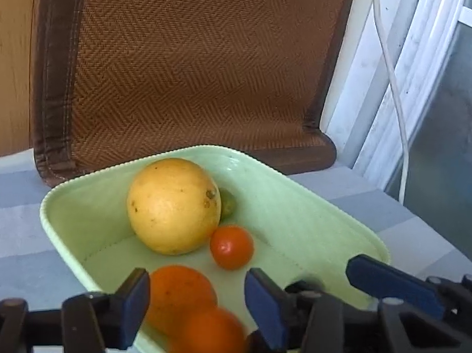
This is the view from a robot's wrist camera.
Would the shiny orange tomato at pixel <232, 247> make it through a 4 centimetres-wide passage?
yes
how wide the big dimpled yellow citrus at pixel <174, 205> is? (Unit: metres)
about 0.061 metres
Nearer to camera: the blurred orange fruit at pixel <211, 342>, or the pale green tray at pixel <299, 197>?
the blurred orange fruit
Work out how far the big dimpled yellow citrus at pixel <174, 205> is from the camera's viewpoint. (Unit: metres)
about 0.223 metres
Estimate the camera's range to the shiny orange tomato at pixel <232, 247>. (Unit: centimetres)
about 24.1 centimetres
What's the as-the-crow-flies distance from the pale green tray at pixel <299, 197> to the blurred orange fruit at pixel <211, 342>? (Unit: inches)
about 5.7 inches
